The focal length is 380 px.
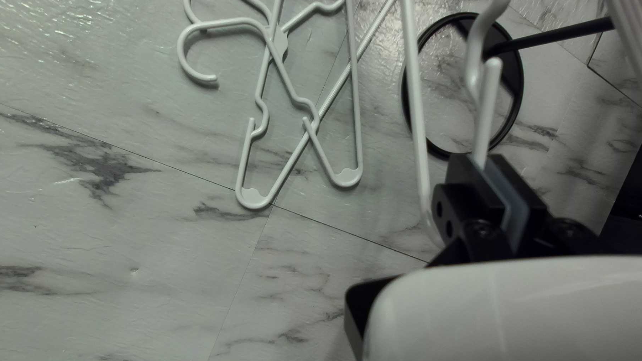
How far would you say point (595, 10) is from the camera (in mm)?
479

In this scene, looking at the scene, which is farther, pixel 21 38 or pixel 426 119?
pixel 426 119

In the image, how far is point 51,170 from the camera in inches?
12.38

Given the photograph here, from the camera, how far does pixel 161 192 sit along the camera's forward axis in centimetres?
34.6

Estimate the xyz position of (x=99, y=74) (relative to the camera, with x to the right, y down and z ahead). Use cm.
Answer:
(-18.4, -8.8, 31.4)

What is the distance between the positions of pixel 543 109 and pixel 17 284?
588mm

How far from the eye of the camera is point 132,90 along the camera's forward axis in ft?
1.06

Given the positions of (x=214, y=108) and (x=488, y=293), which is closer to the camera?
(x=488, y=293)

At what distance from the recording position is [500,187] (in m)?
0.13

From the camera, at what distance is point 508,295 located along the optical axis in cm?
7.1

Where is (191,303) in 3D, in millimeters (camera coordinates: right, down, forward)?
(-128, 122, 372)

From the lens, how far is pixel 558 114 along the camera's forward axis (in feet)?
1.60

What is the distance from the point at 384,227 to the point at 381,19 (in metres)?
0.22

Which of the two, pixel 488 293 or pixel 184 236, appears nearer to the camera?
pixel 488 293

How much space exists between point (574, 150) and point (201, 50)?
0.48 m

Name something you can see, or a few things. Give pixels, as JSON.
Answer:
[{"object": "white hanger", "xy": [486, 113]}]

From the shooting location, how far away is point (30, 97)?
0.988 feet

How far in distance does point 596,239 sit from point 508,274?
0.05 metres
